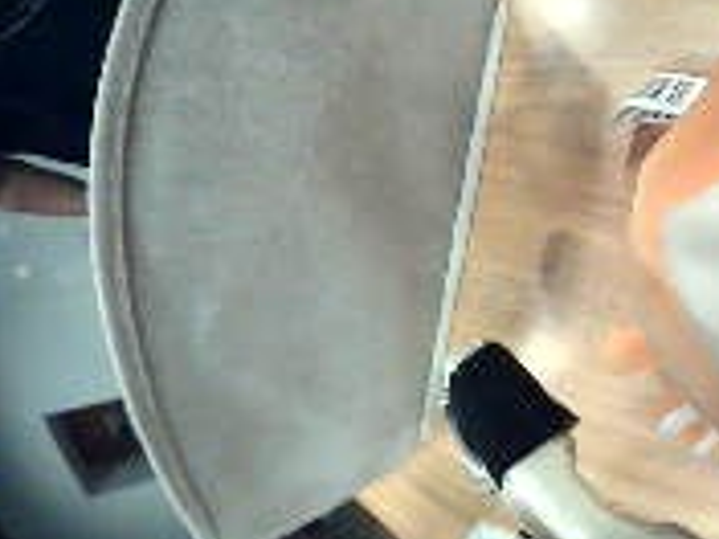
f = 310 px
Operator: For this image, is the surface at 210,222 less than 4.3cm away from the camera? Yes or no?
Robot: no
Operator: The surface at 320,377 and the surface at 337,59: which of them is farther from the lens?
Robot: the surface at 320,377
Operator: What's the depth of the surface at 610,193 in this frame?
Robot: ~9.9cm
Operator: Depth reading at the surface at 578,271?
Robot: ~11.4cm
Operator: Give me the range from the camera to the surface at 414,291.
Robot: ~15.0cm
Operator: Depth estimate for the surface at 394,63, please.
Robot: ~10.2cm
